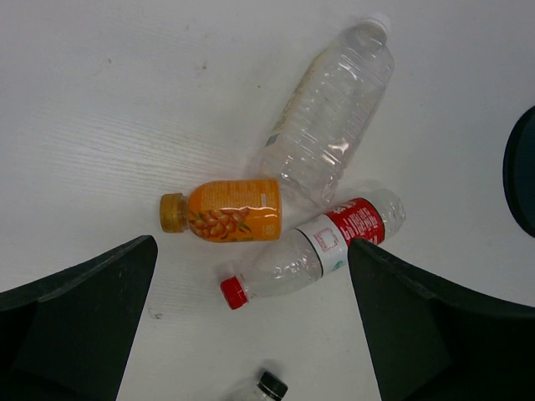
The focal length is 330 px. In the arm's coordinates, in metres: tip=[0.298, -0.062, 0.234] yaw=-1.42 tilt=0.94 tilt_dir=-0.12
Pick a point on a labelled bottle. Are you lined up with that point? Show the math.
Labelled bottle: at (223, 210)
Where the gripper would land if lowered vertically: (197, 224)
Error right in the picture ~ 0.022 m
Error up in the picture ~ 0.014 m
Picture right, in the arm's axes = (cos(yaw), sin(yaw)) = (cos(-1.42), sin(-1.42)) = (0.150, -0.989)
Picture up, in the arm's axes = (-sin(yaw), cos(yaw)) = (0.989, 0.150)
Move = error right * picture right + error up * picture up = 0.022 * (0.150, -0.989) + 0.014 * (0.989, 0.150) = (0.017, -0.020) m
New position = tip + move = (0.298, -0.062) + (0.017, -0.020) = (0.315, -0.082) m
Distance to move = sqrt(0.017**2 + (-0.020)**2) = 0.026 m
Lined up (within 0.02 m)? 0.026 >= 0.02, so no
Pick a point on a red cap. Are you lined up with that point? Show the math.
Red cap: at (232, 291)
Where the gripper would land if lowered vertically: (197, 224)
Error right in the picture ~ 0.037 m
Error up in the picture ~ -0.068 m
Picture right, in the arm's axes = (cos(yaw), sin(yaw)) = (cos(-1.42), sin(-1.42)) = (0.150, -0.989)
Picture up, in the arm's axes = (-sin(yaw), cos(yaw)) = (0.989, 0.150)
Move = error right * picture right + error up * picture up = 0.037 * (0.150, -0.989) + (-0.068) * (0.989, 0.150) = (-0.062, -0.047) m
New position = tip + move = (0.298, -0.062) + (-0.062, -0.047) = (0.236, -0.109) m
Distance to move = sqrt((-0.062)**2 + (-0.047)**2) = 0.078 m
Lined up (within 0.02 m)? 0.078 >= 0.02, so no
